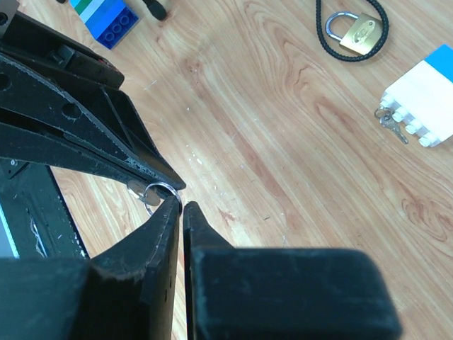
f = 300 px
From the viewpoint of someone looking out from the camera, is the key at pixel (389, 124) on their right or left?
Right.
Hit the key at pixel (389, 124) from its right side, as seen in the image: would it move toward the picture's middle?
Yes.
